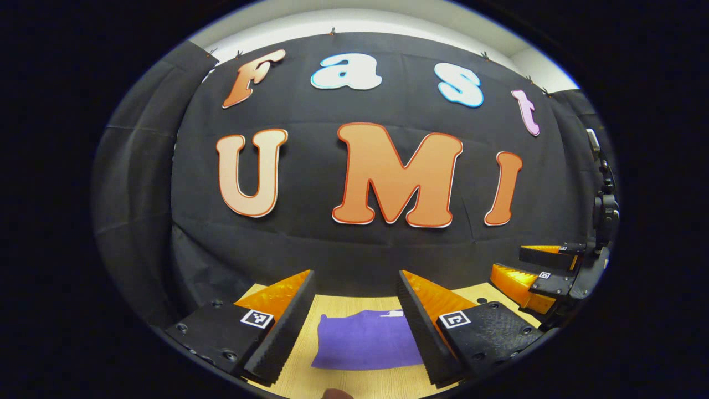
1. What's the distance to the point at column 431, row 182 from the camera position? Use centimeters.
about 39.0 centimeters
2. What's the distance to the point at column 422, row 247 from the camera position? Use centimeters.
about 45.4 centimeters
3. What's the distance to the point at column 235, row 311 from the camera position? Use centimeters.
about 6.2 centimeters
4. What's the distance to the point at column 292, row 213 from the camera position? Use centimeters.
about 43.1 centimeters
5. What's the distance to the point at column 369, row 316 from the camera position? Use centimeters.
about 49.6 centimeters
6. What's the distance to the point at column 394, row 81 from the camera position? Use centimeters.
about 34.7 centimeters
